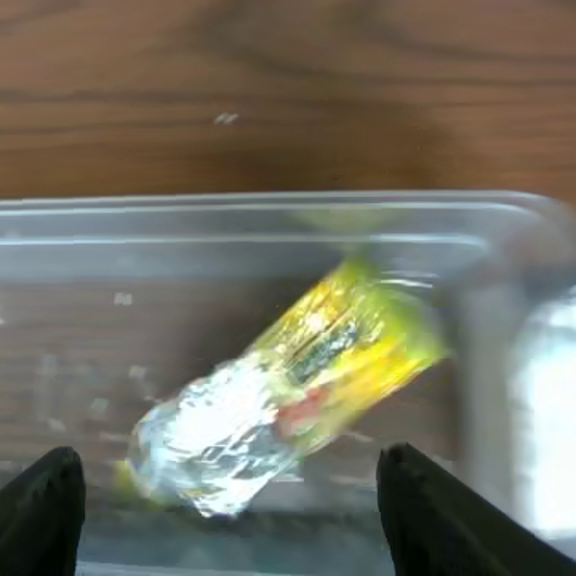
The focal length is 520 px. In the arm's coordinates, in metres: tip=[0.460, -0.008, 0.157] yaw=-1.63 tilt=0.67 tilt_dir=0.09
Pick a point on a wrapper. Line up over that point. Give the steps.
Wrapper: at (290, 392)
Going straight down, the gripper lands at: (261, 431)
Offset right in the image: about 0.011 m
Offset up in the image: about 0.016 m
Image right, in the arm's axes = (cos(yaw), sin(yaw)) = (cos(-1.63), sin(-1.63)) = (-0.059, -0.998)
Image up, in the arm's axes = (-sin(yaw), cos(yaw)) = (0.998, -0.059)
Move = offset right * image right + offset up * image up = 0.011 * (-0.059, -0.998) + 0.016 * (0.998, -0.059) = (0.015, -0.012) m
New position = tip + move = (0.460, -0.008) + (0.015, -0.012) = (0.475, -0.020) m
Length of the move = sqrt(0.015^2 + (-0.012)^2) = 0.019 m
Already lined up (within 0.02 m)? 0.019 < 0.02, so yes
